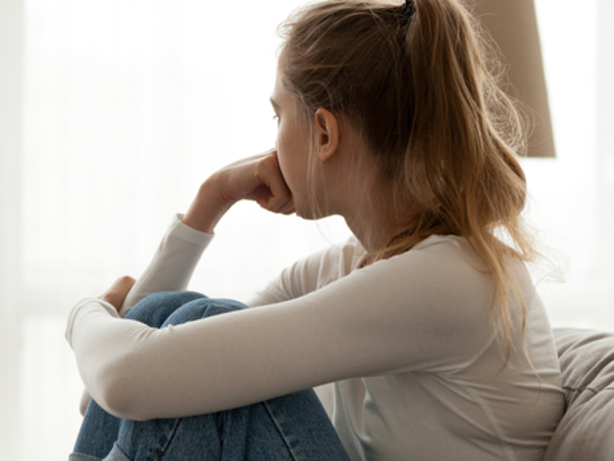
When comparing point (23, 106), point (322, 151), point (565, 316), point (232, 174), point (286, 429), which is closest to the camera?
point (286, 429)

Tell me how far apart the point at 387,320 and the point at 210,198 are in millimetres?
551

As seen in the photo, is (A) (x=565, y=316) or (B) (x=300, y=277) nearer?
(B) (x=300, y=277)

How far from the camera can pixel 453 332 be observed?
2.47ft

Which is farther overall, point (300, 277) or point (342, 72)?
point (300, 277)

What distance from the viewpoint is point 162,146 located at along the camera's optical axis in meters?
2.17

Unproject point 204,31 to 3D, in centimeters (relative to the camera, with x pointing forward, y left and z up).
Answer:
(220, 34, 65)

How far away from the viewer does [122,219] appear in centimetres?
214

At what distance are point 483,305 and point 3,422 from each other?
1846 millimetres

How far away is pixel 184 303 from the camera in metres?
0.94

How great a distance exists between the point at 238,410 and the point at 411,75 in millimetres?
468

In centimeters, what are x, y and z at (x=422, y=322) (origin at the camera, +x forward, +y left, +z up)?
(73, -13, -10)

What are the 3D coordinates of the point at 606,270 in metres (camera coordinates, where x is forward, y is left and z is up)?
(2.57, -1.14, -0.15)

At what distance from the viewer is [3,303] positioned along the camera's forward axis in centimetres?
206

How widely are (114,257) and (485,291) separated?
1597 mm

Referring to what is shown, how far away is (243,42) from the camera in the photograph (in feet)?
7.31

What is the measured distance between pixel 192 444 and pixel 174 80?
63.2 inches

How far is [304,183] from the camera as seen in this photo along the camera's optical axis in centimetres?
99

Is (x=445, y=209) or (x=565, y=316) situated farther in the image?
(x=565, y=316)

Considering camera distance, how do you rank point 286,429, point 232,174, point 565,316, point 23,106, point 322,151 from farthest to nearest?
point 565,316 > point 23,106 > point 232,174 > point 322,151 > point 286,429

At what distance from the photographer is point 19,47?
81.6 inches

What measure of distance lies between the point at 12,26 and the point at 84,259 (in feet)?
2.48

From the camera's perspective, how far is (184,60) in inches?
86.0
